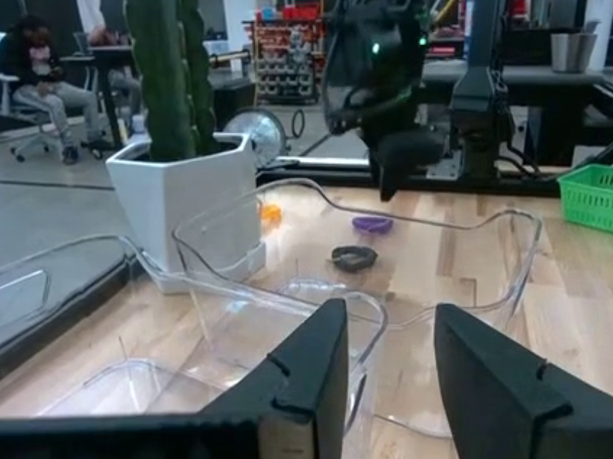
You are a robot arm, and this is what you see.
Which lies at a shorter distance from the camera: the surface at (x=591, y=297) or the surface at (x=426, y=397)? The surface at (x=426, y=397)
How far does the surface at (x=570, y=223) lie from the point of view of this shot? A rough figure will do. About 54cm
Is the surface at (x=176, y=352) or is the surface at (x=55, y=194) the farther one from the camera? The surface at (x=55, y=194)
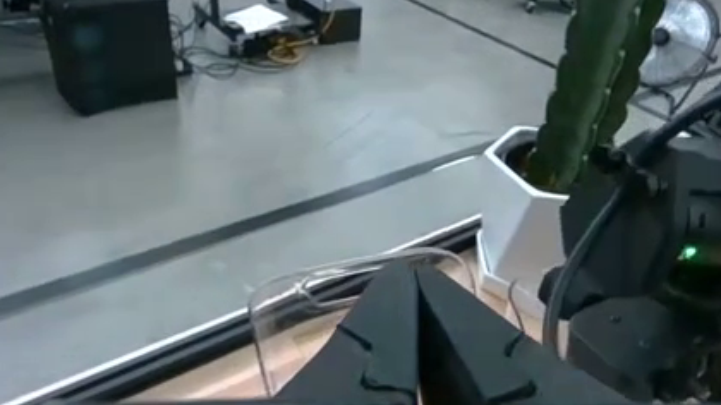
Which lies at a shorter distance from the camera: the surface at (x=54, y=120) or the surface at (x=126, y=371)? The surface at (x=126, y=371)
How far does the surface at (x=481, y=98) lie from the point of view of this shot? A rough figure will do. About 302cm
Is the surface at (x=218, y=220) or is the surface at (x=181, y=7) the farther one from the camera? The surface at (x=181, y=7)
